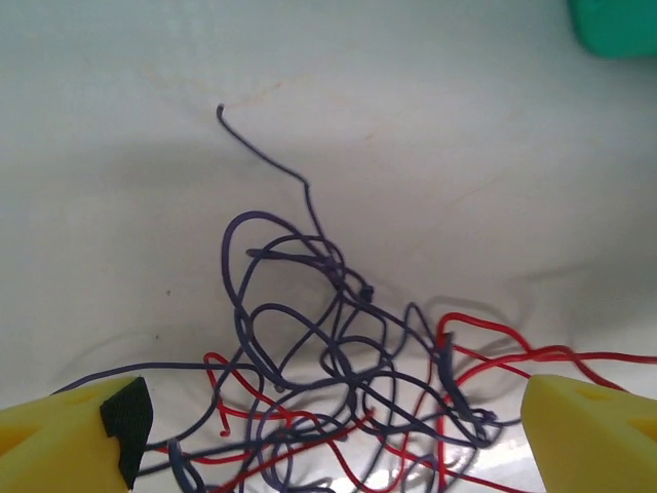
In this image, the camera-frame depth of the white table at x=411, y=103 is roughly 17.1 centimetres.
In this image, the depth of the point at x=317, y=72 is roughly 16.5 centimetres.
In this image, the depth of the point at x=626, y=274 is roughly 18.3 centimetres.
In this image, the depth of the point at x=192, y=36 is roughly 15.7 centimetres.
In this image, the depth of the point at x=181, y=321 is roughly 14.7 centimetres.
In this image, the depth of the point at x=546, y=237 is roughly 17.7 centimetres.
